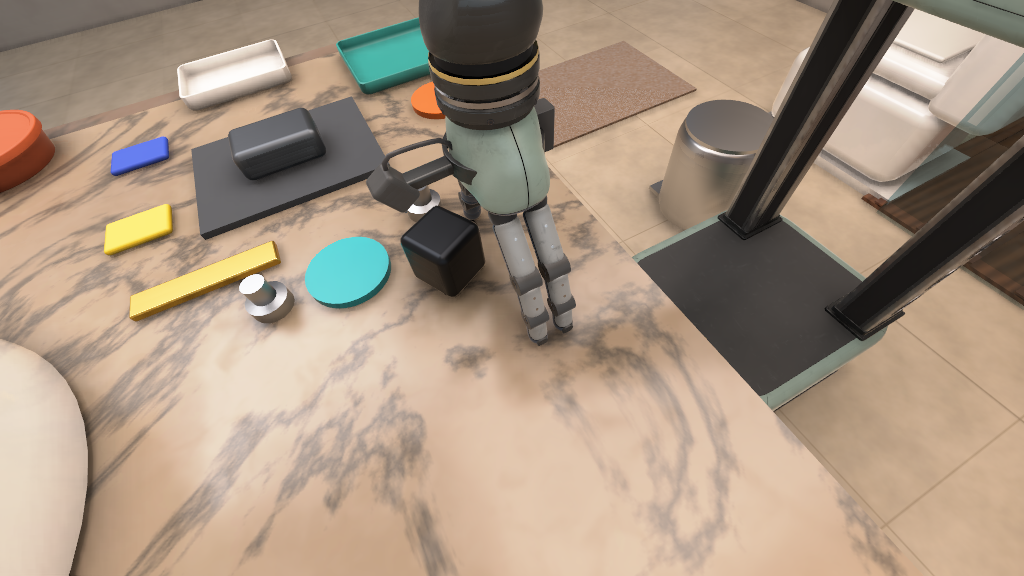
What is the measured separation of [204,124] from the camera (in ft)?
1.765

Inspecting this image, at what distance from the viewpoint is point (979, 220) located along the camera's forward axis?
665 mm

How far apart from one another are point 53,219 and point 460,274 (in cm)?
47.8

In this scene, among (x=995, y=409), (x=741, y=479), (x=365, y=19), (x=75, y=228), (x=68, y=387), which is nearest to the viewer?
(x=741, y=479)

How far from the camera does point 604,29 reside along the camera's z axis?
2.364 meters

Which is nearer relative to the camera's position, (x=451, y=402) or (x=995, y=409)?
(x=451, y=402)

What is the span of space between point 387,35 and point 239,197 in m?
0.362

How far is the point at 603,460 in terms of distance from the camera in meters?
0.275

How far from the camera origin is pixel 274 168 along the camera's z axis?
0.448m

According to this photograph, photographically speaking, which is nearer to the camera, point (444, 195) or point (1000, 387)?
point (444, 195)

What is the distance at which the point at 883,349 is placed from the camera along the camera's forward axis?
1.183m

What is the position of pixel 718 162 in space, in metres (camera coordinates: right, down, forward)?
(0.615, -0.374, 1.226)

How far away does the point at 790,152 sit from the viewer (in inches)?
35.46

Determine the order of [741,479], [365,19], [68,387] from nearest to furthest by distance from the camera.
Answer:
1. [741,479]
2. [68,387]
3. [365,19]

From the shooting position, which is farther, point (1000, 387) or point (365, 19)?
point (365, 19)

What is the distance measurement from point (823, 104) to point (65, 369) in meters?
1.164

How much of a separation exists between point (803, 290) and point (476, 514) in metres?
1.063

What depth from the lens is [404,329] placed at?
0.343m

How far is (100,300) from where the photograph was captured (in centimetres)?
38.2

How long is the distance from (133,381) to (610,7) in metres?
2.965

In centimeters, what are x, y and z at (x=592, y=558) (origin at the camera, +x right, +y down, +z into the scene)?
(4.8, 16.1, 24.5)

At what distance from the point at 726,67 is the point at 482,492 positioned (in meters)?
2.434

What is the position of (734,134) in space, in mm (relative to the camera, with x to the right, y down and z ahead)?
(663, -457, 1226)
